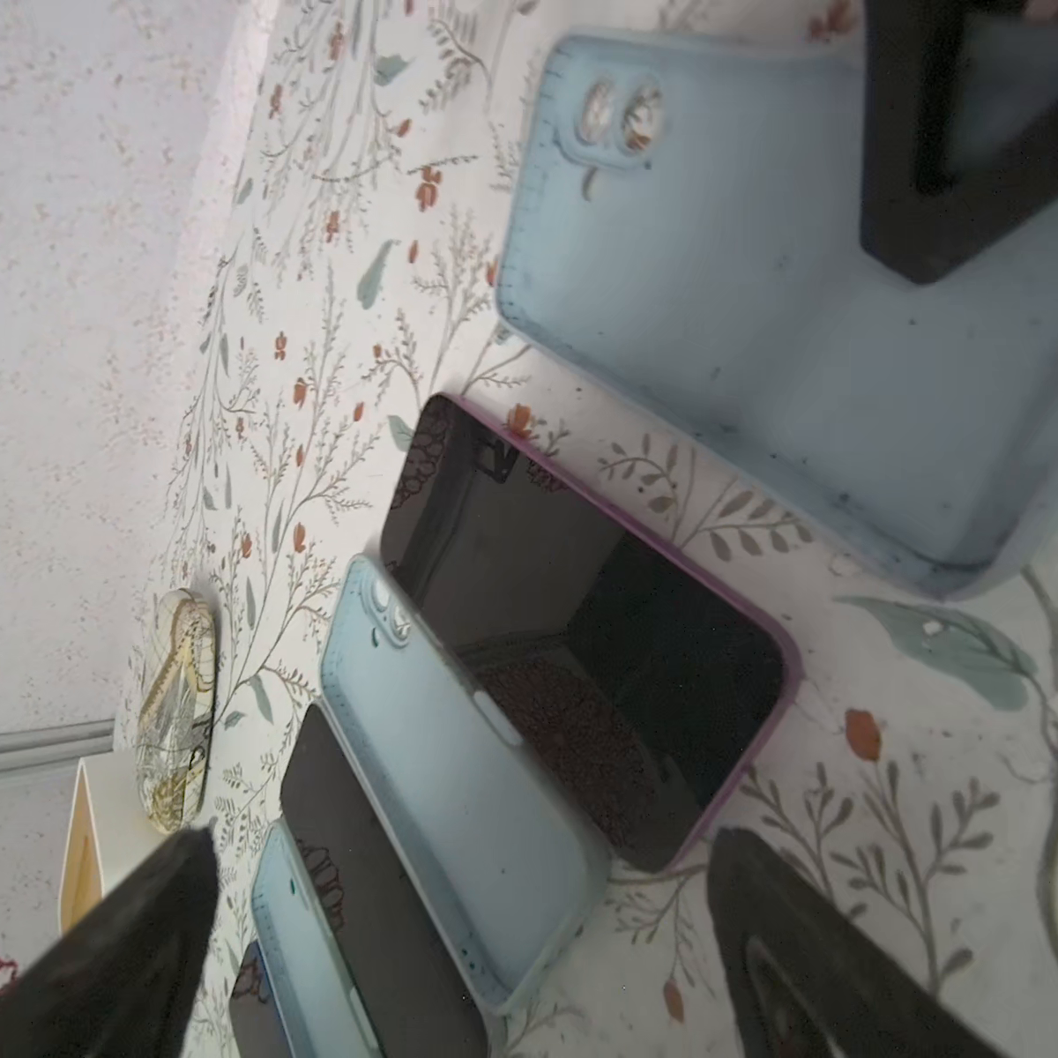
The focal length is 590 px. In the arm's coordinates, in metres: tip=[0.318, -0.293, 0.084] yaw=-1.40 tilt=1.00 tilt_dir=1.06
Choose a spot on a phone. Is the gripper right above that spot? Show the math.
Phone: pixel (632, 666)
Where the gripper would land: (687, 772)
Offset right in the picture ≈ -0.014 m
Offset up in the picture ≈ 0.022 m
Picture right, in the arm's axes = (cos(yaw), sin(yaw)) = (cos(-1.40), sin(-1.40)) = (0.170, -0.985)
Picture up, in the arm's axes = (-sin(yaw), cos(yaw)) = (0.985, 0.170)
Move = offset right × picture right + offset up × picture up = -0.014 × (0.170, -0.985) + 0.022 × (0.985, 0.170) = (0.019, 0.018) m
Goal = tip + move = (0.318, -0.293) + (0.019, 0.018) = (0.337, -0.275) m
Distance to move = √(0.019² + 0.018²) = 0.026 m
Lined up (within 0.02 m)? 0.026 ≥ 0.02, so no
